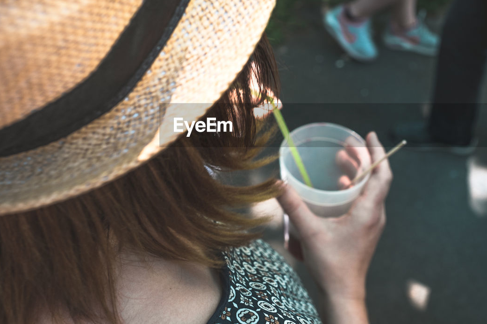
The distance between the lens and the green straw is 63.8 centimetres.
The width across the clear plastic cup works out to 9.3 centimetres.
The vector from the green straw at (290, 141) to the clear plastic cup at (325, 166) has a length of 6.8 centimetres.
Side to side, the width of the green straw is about 0.5 centimetres.
